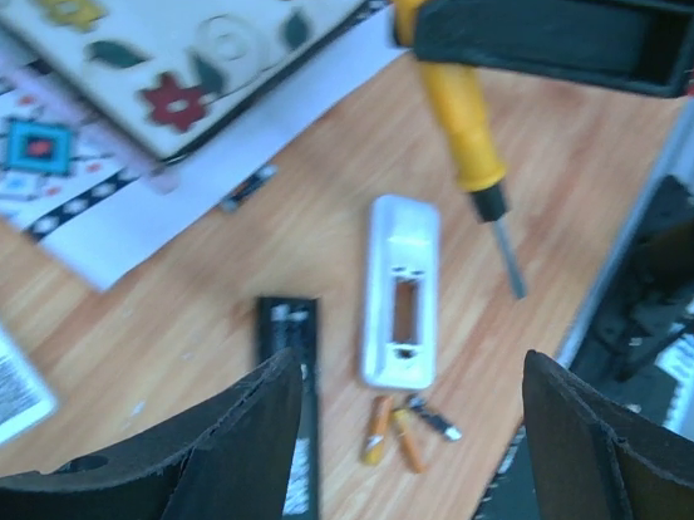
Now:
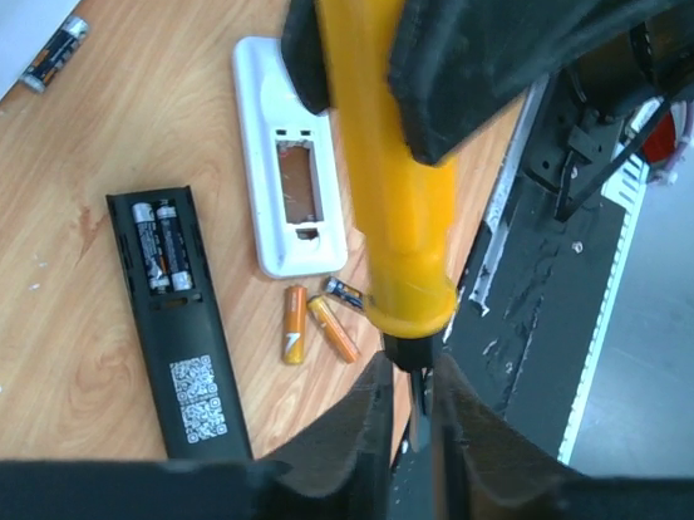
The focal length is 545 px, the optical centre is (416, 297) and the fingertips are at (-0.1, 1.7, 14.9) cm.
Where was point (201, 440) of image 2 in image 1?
[284, 515]
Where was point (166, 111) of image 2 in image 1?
[313, 239]
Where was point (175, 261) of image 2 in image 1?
[297, 355]
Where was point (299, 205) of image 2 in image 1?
[400, 331]
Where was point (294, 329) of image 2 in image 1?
[377, 432]
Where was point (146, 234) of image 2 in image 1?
[278, 331]
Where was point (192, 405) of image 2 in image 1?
[287, 479]
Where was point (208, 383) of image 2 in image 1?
[300, 464]
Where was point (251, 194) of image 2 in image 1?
[365, 313]
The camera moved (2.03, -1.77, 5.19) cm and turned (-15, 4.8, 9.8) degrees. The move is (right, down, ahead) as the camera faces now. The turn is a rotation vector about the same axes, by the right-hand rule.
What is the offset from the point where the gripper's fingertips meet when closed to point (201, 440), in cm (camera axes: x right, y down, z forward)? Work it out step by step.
Match in image 1: (284, 515)
Lens distortion: small
Corrected for the turn = (284, 515) rotated by (15, -4.8, -9.8) degrees = (271, 387)
Parallax in x = 271 - 201 = 70 px
Pixels from centre = 271 - 416 = -145 px
Depth = (focal length * move right - pixels from centre * move ahead) / parallax = (545 * 2.03 - (-145) * 5.19) / 70 = (1106.35 - (-752.55)) / 70 = 1858.9 / 70 = 26.6 cm
Right of the camera = (x - centre x) * depth / focal length = (201 - 416) * 26.6 / 545 = -10.5 cm
Down from the camera = (y - centre y) * depth / focal length = (440 - 297) * 26.6 / 545 = 7.0 cm
From the fingertips = (right, down, depth) - fingertips = (-10.5, 7.0, 26.6) - (-0.1, 1.7, 14.9) = (-10.4, 5.3, 11.7) cm
If I closed now, would that point be between the fingertips? no
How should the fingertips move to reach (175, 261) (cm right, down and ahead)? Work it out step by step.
Match in image 1: (297, 355)
Lens distortion: small
Corrected for the turn = (297, 355) rotated by (15, -4.8, -9.8) degrees = (248, 236)
Parallax in x = 248 - 175 = 73 px
Pixels from centre = 248 - 416 = -168 px
Depth = (focal length * move right - pixels from centre * move ahead) / parallax = (545 * 2.03 - (-168) * 5.19) / 73 = (1106.35 - (-871.92)) / 73 = 1978.27 / 73 = 27.1 cm
Right of the camera = (x - centre x) * depth / focal length = (175 - 416) * 27.1 / 545 = -12.0 cm
Down from the camera = (y - centre y) * depth / focal length = (261 - 297) * 27.1 / 545 = -1.8 cm
From the fingertips = (right, down, depth) - fingertips = (-12.0, -1.8, 27.1) - (-0.1, 1.7, 14.9) = (-11.9, -3.5, 12.2) cm
If I closed now, would that point be between the fingertips? no
